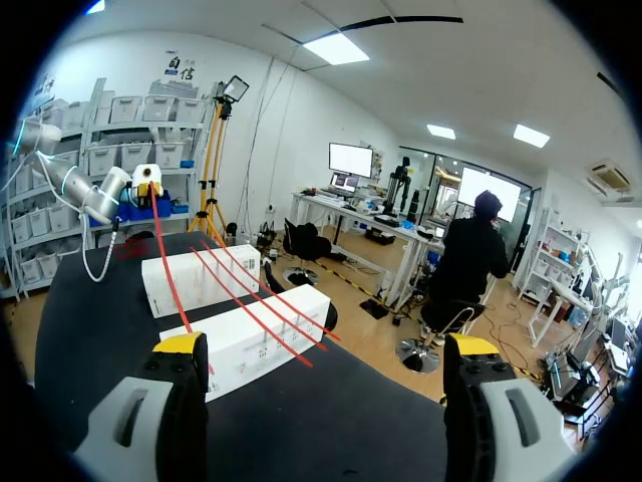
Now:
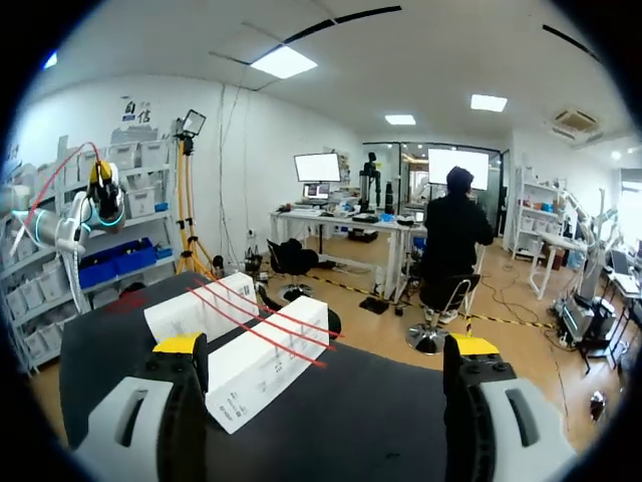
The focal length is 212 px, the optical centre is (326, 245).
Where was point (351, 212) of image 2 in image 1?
[374, 211]
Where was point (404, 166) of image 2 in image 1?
[436, 178]
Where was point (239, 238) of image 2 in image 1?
[257, 210]
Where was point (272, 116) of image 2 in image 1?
[316, 100]
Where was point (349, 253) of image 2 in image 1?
[362, 251]
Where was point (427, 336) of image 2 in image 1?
[417, 354]
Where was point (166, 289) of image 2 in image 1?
[170, 245]
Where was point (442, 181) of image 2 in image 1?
[470, 202]
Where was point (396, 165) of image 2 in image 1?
[428, 175]
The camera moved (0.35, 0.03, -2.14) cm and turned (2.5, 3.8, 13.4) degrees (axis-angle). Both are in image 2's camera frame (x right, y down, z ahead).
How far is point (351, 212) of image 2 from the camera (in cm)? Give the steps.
Match in image 1: (374, 211)
Lens distortion: small
Without the rotation = (374, 211) rotated by (-2.5, -3.8, -13.4) degrees = (351, 212)
Shift in x = 351 − 351 = 0 px, too small to triangulate
Depth by eye ≈ 205.7 cm
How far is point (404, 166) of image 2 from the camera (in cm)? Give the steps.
Match in image 1: (436, 178)
Lens distortion: too large to triangulate
Depth by eye ≈ 531.3 cm
